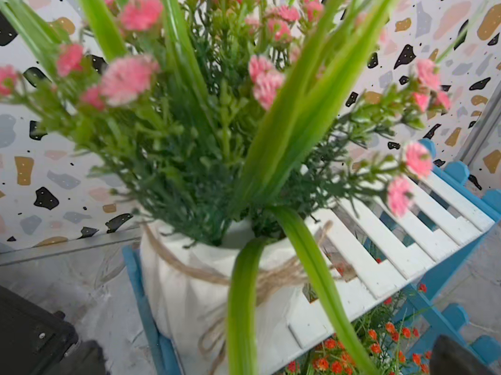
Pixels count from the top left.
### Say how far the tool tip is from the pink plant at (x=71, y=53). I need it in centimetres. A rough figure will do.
10 centimeters

